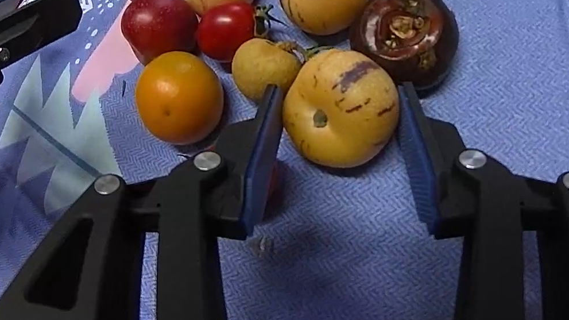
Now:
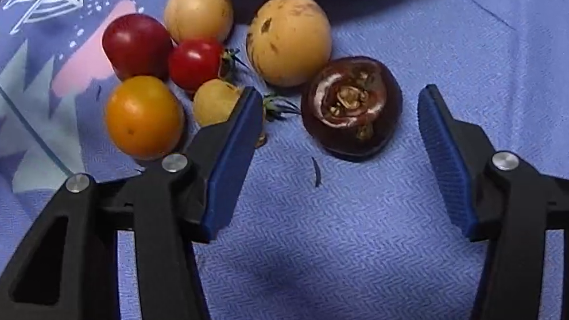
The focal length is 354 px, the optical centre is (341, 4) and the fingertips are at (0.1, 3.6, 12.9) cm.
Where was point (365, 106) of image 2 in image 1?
[422, 32]
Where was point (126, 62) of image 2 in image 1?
[151, 42]
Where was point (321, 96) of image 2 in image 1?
[373, 31]
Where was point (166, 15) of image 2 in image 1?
out of view
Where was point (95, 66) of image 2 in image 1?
[115, 62]
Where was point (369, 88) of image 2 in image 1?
[422, 14]
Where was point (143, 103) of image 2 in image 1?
[176, 79]
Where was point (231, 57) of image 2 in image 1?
[264, 15]
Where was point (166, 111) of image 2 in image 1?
[202, 84]
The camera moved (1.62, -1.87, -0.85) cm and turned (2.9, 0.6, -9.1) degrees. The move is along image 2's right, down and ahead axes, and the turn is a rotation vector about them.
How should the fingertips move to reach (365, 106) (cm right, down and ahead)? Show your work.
Match in image 1: (422, 32)
Lens distortion: small
With the camera's turn undone = (422, 32) rotated by (-2.9, -0.6, 9.1) degrees = (412, 62)
Disparity in x = 412 - 365 = 47 px
Pixels from centre = 412 - 341 = 71 px
Depth = (focal length · move right - pixels from centre · move ahead) / disparity = (354 · 1.62 - 71 · (-0.85)) / 47 = (573.48 - (-60.35)) / 47 = 633.83 / 47 = 13.5 cm
Right of the camera = (x - centre x) · depth / focal length = (365 - 341) · 13.5 / 354 = 0.9 cm
Down from the camera = (y - centre y) · depth / focal length = (106 - 4) · 13.5 / 354 = 3.9 cm
Offset = (right, down, depth) - fingertips = (0.9, 3.9, 13.5) - (0.1, 3.6, 12.9) = (0.8, 0.3, 0.6) cm
Between the fingers? yes
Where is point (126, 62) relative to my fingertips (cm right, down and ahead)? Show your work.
Match in image 1: (151, 42)
Lens distortion: too large to triangulate
Depth ≈ 15.3 cm
Right of the camera ≈ -10.9 cm
Down from the camera ≈ 2.9 cm
Offset = (right, down, depth) - fingertips = (-10.9, 2.9, 15.3) - (0.1, 3.6, 12.9) = (-11.0, -0.7, 2.4) cm
Between the fingers? no
